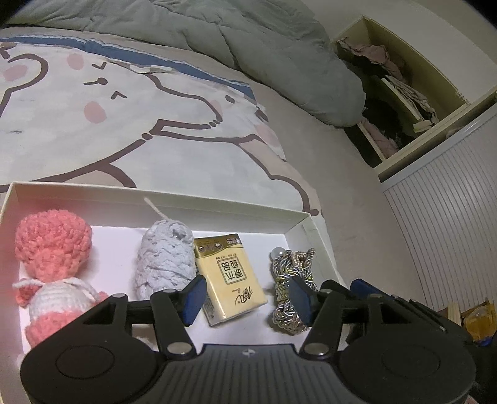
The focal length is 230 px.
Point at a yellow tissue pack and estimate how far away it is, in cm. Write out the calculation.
Position in the image: (235, 292)
Opposite edges: (209, 237), (239, 314)
Size in pixels = √((239 - 209)² + (314 - 237)²) = 83 px
Actual size ≈ 7.3 cm
Distance = focal length · actual size / size in pixels = 230 · 7.3 / 83 = 20.2 cm
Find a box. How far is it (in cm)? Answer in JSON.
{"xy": [118, 215], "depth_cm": 16.7}
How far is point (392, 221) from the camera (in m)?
0.822
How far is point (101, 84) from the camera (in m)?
0.234
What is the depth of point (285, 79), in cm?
65.1
